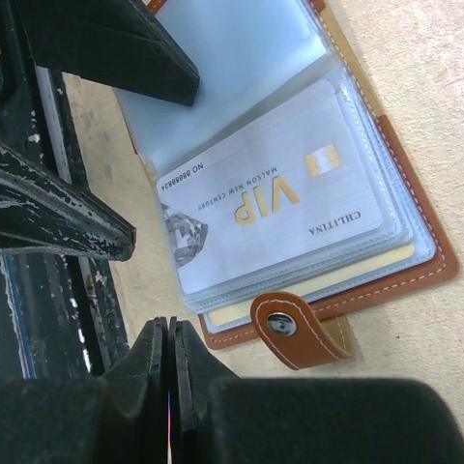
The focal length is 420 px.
The true width of the silvery card is 5.3 cm.
